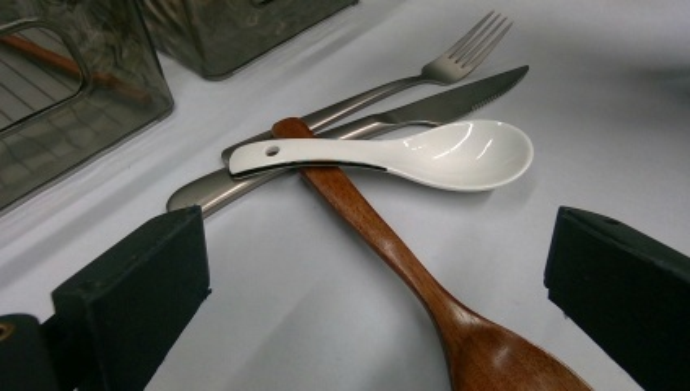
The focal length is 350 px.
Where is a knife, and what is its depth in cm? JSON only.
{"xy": [213, 191], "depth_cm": 15.2}
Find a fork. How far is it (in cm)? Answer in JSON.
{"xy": [456, 62], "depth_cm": 22.9}
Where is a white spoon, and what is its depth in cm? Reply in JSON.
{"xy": [471, 155], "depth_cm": 16.6}
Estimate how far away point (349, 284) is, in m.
0.136
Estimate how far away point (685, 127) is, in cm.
20.9
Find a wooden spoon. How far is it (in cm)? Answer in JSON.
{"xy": [495, 362], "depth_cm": 10.6}
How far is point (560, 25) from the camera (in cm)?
27.7
